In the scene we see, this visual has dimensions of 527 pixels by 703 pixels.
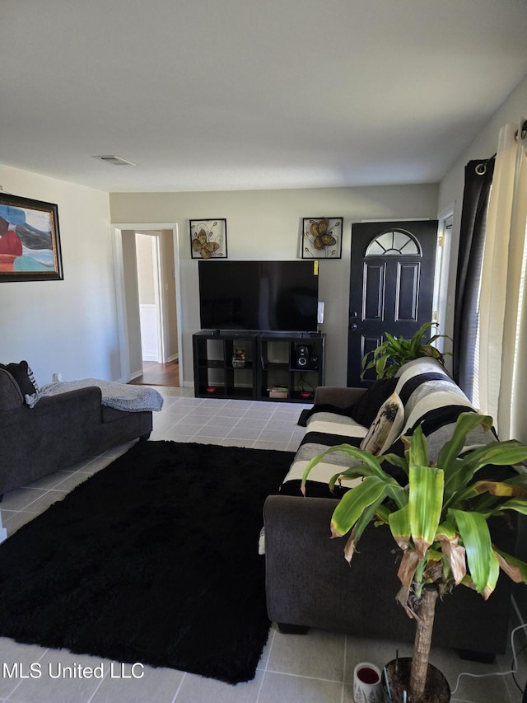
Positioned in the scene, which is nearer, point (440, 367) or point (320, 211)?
point (440, 367)

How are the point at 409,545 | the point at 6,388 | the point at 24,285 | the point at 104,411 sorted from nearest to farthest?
1. the point at 409,545
2. the point at 6,388
3. the point at 104,411
4. the point at 24,285

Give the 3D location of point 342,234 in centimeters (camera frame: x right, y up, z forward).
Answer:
(93, 136, 528)

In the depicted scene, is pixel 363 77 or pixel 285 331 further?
pixel 285 331

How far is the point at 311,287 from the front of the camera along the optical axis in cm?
519

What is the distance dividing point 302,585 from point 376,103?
8.30 ft

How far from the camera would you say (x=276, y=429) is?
4398mm

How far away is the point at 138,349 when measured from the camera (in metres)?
6.61

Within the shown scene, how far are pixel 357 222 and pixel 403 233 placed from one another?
525 mm

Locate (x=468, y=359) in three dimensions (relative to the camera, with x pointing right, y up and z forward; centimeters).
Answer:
(127, -5, 282)

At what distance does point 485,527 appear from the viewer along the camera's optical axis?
117 cm

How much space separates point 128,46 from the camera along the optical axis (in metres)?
1.92

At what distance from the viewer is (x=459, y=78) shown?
2242mm

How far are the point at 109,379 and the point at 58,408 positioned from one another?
2.74 meters

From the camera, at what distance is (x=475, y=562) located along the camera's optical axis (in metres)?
1.15

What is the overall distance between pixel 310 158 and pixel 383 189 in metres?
1.61

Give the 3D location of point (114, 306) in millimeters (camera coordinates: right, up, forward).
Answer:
(-1964, 584, 5953)

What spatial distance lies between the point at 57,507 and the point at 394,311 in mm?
3632

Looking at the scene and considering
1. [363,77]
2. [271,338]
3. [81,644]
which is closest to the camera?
[81,644]

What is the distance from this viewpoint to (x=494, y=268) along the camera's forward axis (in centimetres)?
216

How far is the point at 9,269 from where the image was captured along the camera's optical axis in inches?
166

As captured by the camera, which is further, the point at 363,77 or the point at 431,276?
the point at 431,276

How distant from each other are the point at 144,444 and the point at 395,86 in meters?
3.20
